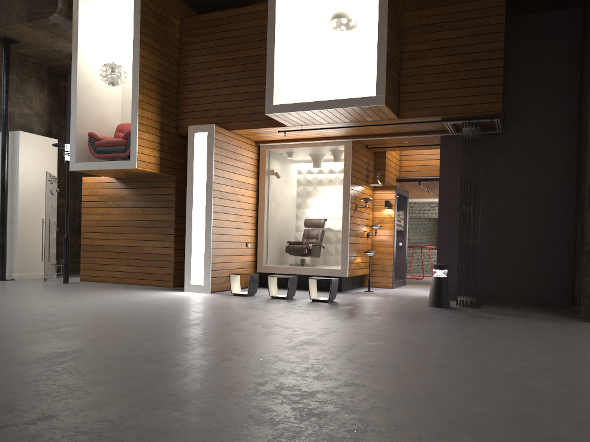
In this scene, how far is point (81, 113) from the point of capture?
10.3 meters

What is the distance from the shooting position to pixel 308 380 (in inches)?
144

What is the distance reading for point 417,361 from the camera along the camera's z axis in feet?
14.3

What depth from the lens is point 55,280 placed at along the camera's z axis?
1151 centimetres

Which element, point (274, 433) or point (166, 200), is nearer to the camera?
point (274, 433)

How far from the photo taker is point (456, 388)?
3.54 metres

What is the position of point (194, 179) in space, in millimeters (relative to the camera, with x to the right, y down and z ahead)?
(-1847, -765, 9854)

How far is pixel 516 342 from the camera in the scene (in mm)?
5384

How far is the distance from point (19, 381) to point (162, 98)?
7.64 meters

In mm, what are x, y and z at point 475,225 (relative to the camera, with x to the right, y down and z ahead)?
(2973, 76, 8734)

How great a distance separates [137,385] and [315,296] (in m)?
5.70

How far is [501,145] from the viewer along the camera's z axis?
9.54 m

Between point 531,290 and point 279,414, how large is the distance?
7578 millimetres

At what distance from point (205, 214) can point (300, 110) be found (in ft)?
8.67

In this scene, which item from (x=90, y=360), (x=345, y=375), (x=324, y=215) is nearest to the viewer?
(x=345, y=375)

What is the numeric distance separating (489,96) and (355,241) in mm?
3866

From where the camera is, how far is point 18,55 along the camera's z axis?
12349 mm

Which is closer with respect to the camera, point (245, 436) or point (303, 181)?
point (245, 436)

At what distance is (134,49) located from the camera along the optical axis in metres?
9.69

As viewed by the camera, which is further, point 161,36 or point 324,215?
point 324,215

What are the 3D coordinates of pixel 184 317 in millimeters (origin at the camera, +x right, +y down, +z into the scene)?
(-1381, 1199, 6555)

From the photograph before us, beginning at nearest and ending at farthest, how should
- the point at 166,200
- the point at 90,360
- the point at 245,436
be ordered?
the point at 245,436 → the point at 90,360 → the point at 166,200

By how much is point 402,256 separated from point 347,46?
208 inches
